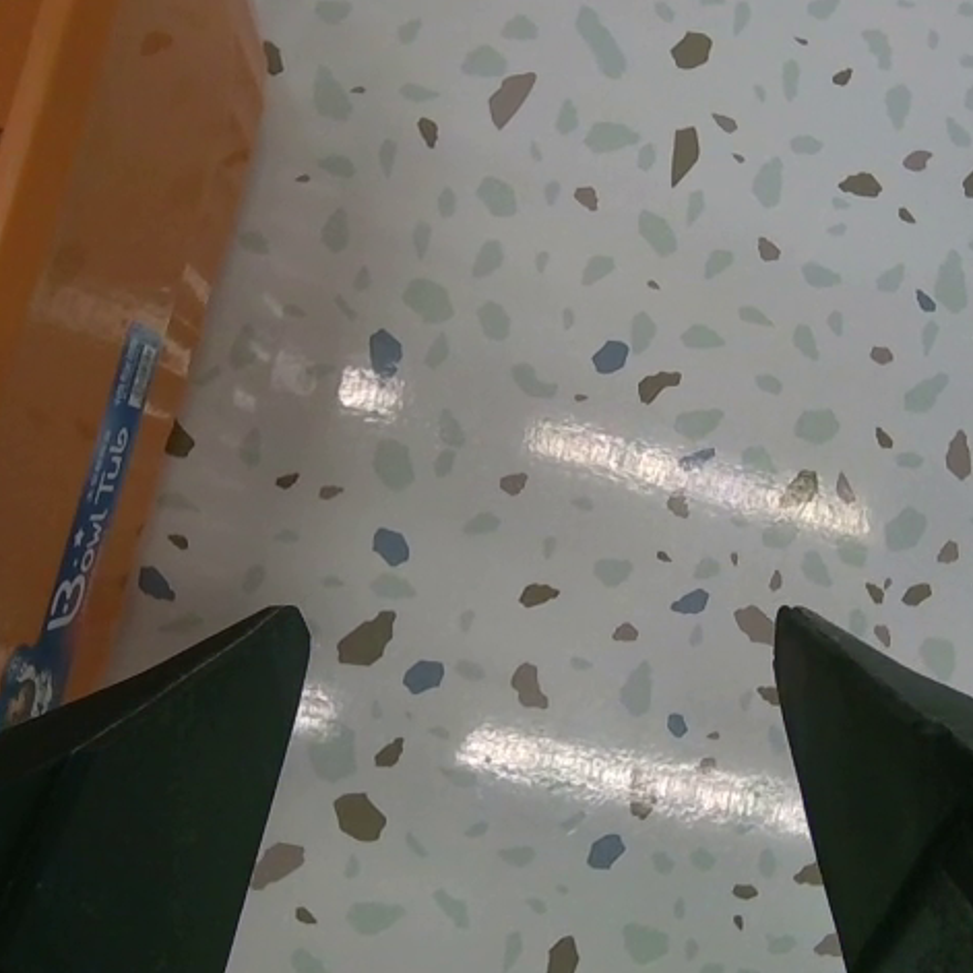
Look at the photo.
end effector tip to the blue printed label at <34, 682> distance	150 mm
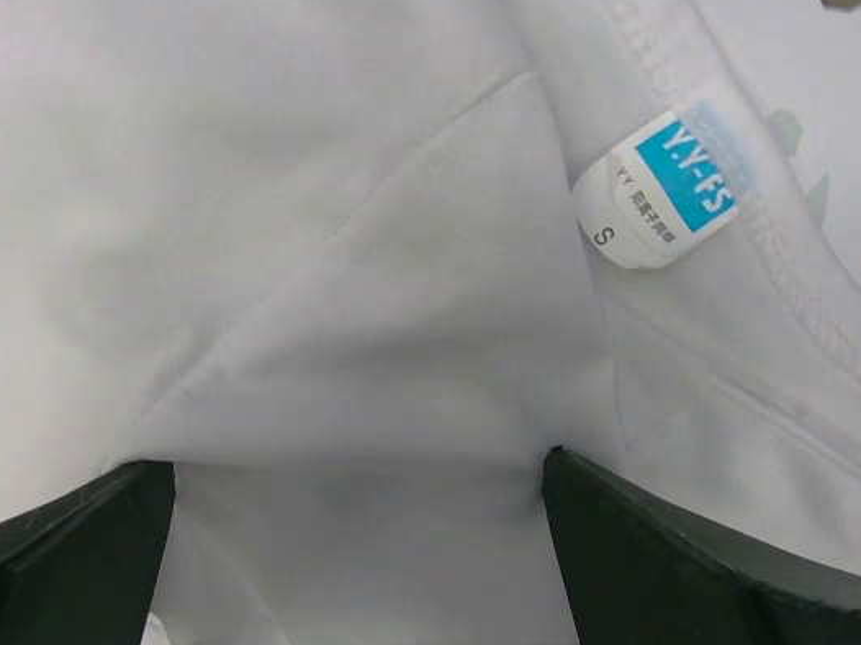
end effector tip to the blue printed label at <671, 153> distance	92 mm
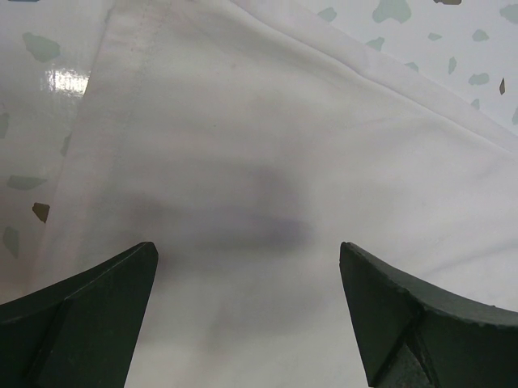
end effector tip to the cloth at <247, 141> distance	53 mm
